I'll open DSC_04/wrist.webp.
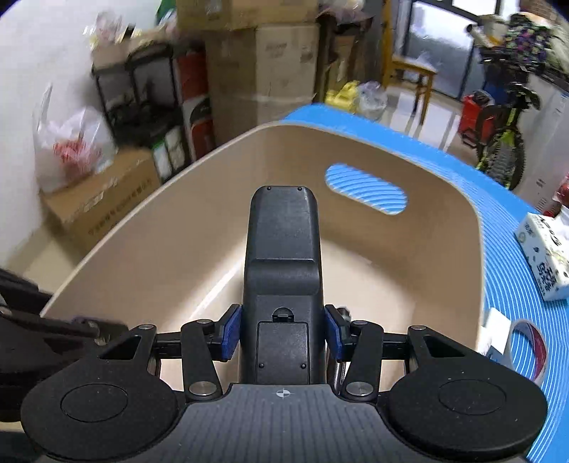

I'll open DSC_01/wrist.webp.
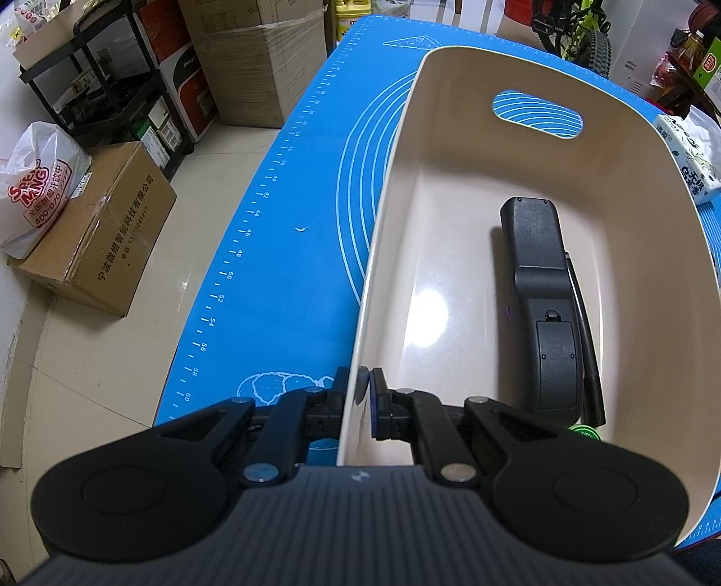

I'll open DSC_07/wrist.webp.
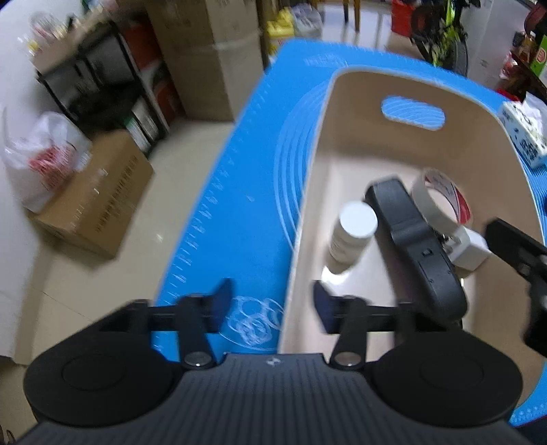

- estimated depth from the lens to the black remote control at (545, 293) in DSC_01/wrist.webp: 20.5 centimetres.
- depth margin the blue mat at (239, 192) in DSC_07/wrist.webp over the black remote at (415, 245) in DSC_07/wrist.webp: 8.5 centimetres.
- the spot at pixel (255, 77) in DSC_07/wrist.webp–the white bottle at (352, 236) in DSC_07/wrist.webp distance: 112.0 centimetres.
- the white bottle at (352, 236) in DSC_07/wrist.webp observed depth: 20.2 centimetres.
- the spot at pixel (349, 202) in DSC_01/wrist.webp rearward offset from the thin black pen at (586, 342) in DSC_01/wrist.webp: 7.1 centimetres.
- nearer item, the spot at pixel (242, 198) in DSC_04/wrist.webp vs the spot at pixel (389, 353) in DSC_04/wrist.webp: The spot at pixel (389, 353) in DSC_04/wrist.webp.
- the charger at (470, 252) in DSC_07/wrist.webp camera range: 20.0 centimetres.
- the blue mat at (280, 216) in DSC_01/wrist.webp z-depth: 27.1 centimetres.
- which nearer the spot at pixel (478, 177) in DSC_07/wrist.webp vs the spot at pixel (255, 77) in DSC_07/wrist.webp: The spot at pixel (478, 177) in DSC_07/wrist.webp.
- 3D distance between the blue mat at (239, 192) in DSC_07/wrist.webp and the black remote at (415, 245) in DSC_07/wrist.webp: 20.6 centimetres.
